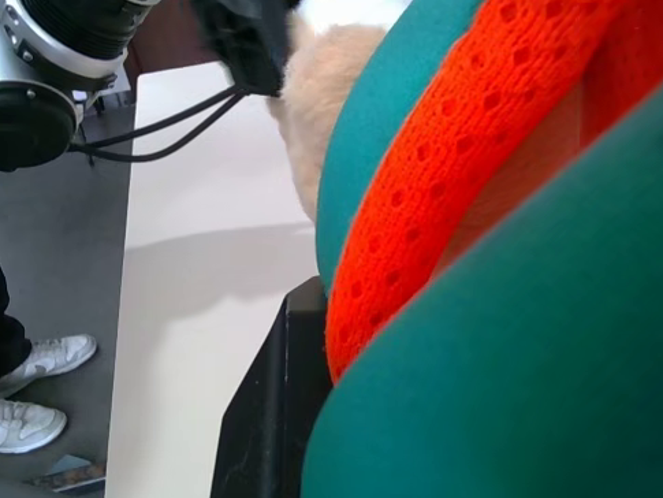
How far off is the surface at 73,375 from whoever took this picture, in mm? -> 984 mm.
Which is farther away in this picture, the surface at 130,256 or the surface at 466,468? -> The surface at 130,256.
How far is the surface at 435,90 from where the picture was taken, in mm? -> 55 mm.
What's the distance to the surface at 417,30 from the camera position, in mm? -> 61 mm.
What's the z-distance of the surface at 345,338 from the camera, in mm? -> 61 mm.
Less than 100 mm from the camera: is that where the surface at 593,398 is? Return a boolean. -> True
How far is the surface at 466,468 away from the surface at 73,375, in mm? -> 1078 mm.
